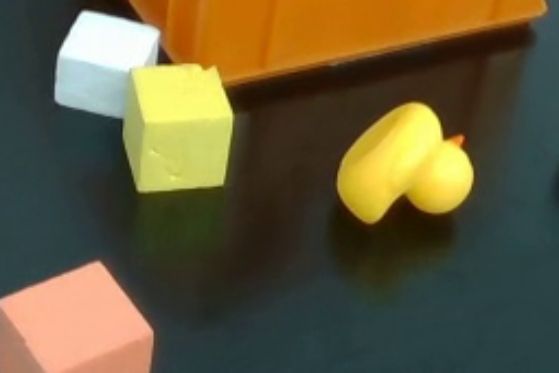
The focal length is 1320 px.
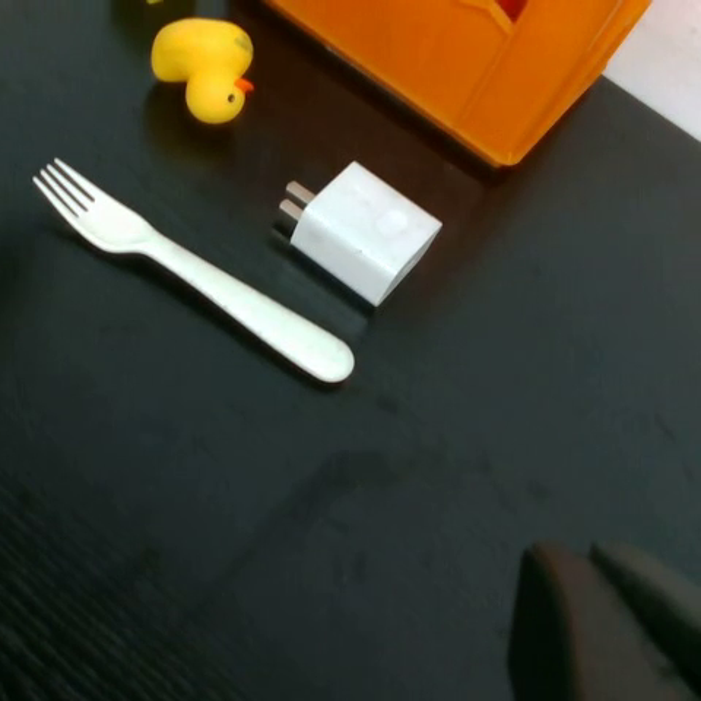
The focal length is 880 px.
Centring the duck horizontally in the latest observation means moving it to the right.
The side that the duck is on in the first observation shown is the right.
